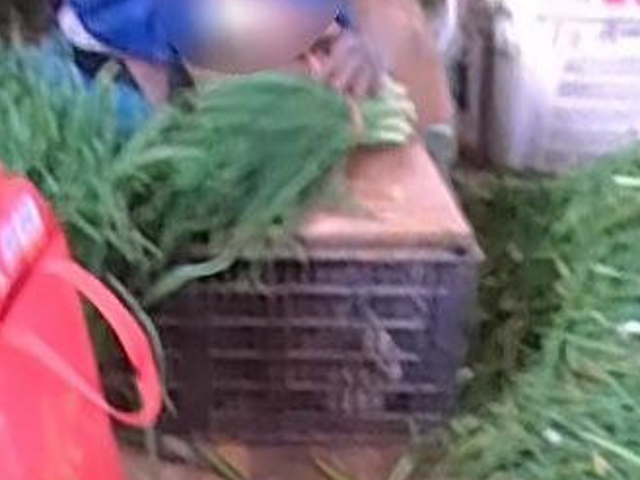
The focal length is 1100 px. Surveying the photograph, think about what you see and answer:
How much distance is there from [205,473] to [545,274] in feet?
1.728

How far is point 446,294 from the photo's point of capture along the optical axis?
126.0 cm

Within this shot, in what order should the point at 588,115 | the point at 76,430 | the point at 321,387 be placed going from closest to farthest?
the point at 76,430, the point at 321,387, the point at 588,115

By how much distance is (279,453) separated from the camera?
130.3 centimetres

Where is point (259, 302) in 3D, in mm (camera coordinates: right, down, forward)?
(-68, 71, 1234)

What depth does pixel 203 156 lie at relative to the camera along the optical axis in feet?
4.054

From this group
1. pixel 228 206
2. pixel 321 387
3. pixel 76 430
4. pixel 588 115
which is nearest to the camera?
pixel 76 430

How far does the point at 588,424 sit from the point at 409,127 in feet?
1.420

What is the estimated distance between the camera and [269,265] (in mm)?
1210

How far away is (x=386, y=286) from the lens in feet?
4.115

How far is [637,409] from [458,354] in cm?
21.4

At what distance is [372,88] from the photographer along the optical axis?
1.412m

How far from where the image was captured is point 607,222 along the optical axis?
4.665 ft

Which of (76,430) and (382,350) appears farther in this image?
(382,350)

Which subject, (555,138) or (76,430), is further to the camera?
(555,138)

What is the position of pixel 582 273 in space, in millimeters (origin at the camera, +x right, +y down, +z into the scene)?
(333, 43, 1415)

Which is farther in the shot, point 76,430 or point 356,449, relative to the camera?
point 356,449

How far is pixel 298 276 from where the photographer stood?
1237 millimetres

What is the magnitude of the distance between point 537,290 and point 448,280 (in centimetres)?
24.3

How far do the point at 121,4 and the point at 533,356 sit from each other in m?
0.777

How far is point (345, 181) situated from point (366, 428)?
1.012ft

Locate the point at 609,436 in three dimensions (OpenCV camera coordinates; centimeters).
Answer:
(33.6, 22.9, 128.0)

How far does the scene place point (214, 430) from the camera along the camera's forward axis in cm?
132.0
